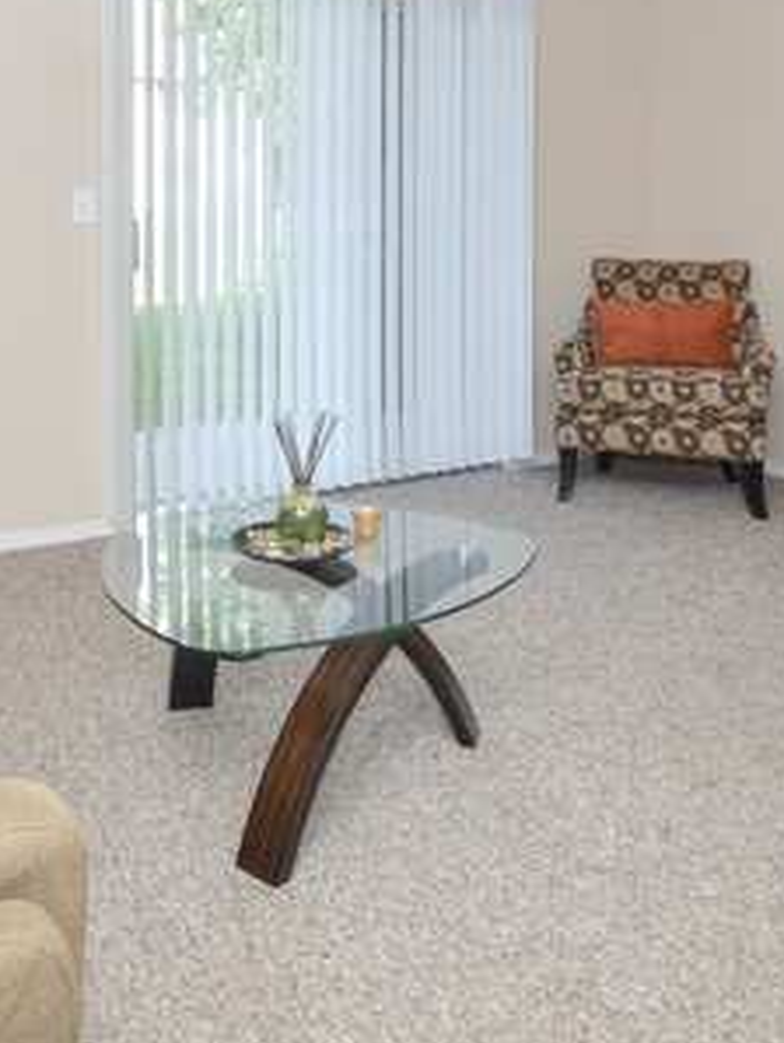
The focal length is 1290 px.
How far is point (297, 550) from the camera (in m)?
2.698
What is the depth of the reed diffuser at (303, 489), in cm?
273.2
